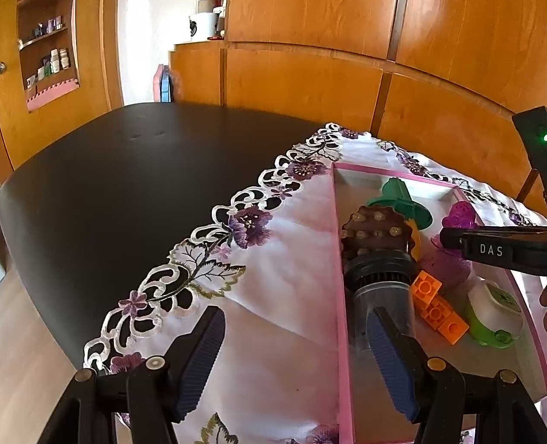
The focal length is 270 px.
Question: Camera-to-point at column 218, row 373 range?
Answer: Somewhere near 154 mm.

Question: Which object lies further away from the lens, the point at column 164, row 179 or the point at column 306, row 299?
Answer: The point at column 164, row 179 is further.

Question: How far into the scene is the point at column 441, row 77, counting from the camera?
Answer: It's about 374 mm away.

